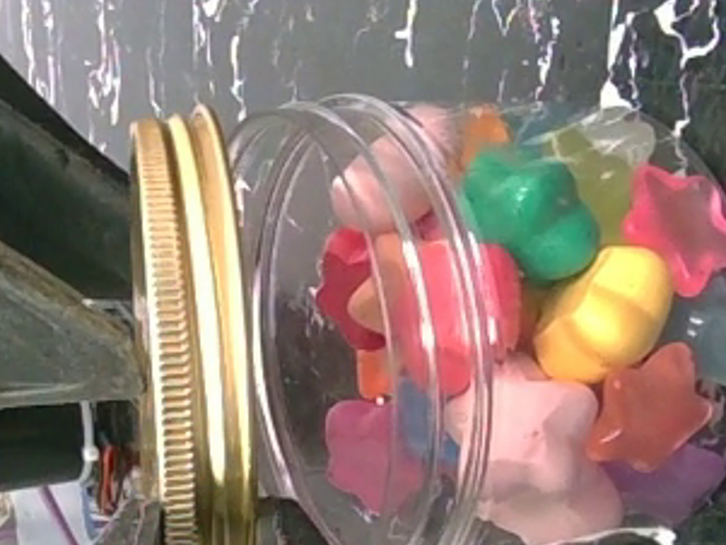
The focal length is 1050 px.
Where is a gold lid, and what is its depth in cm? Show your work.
Pixel: (184, 211)
Opposite edges: (149, 377), (250, 373)
Size in pixels = √((250 − 149)² + (377 − 373)²) = 101 px
Actual size ≈ 1.3 cm
Depth = focal length × actual size ÷ size in pixels = 1050 × 1.3 ÷ 101 = 13.5 cm
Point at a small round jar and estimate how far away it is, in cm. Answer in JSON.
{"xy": [498, 252], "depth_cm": 14.8}
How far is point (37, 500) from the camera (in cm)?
72.3
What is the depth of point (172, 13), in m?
0.375
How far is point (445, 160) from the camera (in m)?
0.153
